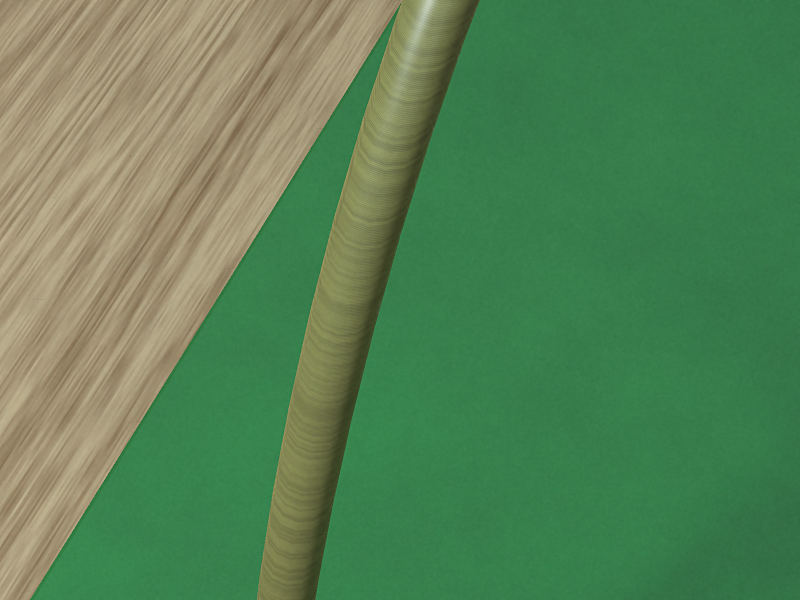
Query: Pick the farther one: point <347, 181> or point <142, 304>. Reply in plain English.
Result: Of point <347, 181> and point <142, 304>, the camera is farther from point <142, 304>.
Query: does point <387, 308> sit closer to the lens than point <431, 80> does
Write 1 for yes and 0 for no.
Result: 0
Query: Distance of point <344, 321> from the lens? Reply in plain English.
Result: Measured from the camera, point <344, 321> is 17.4 inches away.
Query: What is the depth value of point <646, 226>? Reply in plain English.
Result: The estimated depth of point <646, 226> from the camera is 33.9 inches.
